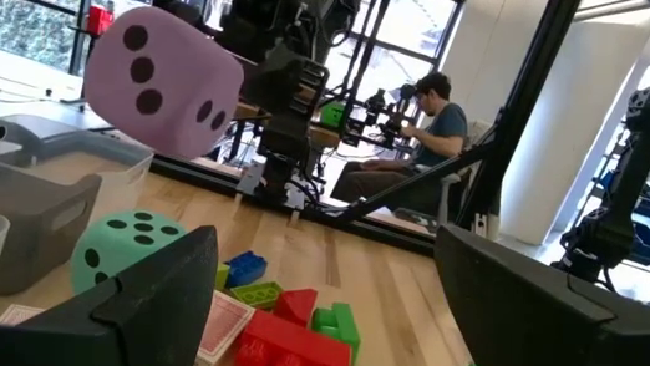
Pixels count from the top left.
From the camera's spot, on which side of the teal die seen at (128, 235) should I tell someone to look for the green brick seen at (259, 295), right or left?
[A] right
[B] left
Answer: [A]
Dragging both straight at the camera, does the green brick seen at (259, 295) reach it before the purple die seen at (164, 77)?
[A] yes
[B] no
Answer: [B]
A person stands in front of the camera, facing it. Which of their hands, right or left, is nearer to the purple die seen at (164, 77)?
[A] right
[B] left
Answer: [A]
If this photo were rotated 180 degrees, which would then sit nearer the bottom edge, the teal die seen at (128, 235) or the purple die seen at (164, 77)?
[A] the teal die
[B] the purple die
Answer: [B]
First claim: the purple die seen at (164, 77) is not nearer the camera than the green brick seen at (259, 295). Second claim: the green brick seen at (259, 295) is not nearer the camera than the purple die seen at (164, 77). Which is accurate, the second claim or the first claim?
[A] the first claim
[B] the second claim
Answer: [B]
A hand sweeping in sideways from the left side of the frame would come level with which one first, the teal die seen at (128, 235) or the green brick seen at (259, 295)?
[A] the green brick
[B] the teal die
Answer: [B]
